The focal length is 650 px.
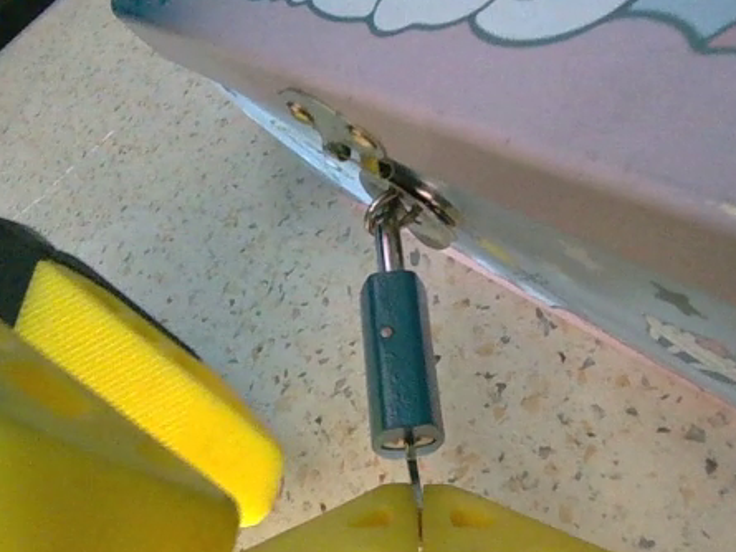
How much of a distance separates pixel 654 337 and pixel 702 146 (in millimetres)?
50

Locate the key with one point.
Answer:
(415, 480)

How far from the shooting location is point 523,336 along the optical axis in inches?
5.27

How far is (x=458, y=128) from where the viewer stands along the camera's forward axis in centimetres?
6.6

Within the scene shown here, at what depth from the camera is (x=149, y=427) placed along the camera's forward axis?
0.124 meters

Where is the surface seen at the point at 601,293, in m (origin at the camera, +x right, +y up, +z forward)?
(0.032, -0.002, 0.086)

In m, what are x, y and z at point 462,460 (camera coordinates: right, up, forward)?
(0.019, -0.037, 0.129)

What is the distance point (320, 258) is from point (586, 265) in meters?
0.112

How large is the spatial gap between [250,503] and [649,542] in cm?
7.1

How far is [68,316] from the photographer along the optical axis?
0.127 metres

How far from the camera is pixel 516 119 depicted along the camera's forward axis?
0.201 ft

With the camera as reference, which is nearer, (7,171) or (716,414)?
(716,414)

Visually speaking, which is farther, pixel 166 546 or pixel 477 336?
pixel 477 336

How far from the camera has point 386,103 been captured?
7.4 cm

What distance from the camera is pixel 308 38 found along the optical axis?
0.087m

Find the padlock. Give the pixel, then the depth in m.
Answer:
[404,364], 0.093 m

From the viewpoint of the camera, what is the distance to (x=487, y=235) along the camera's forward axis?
10.1 centimetres

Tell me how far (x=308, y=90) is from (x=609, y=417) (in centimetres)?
7.8

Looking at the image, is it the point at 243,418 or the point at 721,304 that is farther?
the point at 243,418
